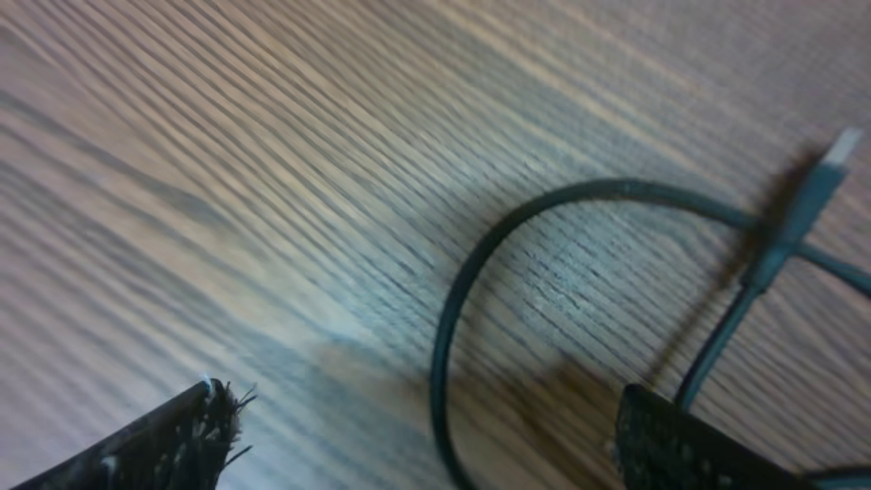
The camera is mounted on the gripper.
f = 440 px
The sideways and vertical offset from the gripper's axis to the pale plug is 121 mm right and 42 mm up.
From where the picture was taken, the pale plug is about 132 mm away.
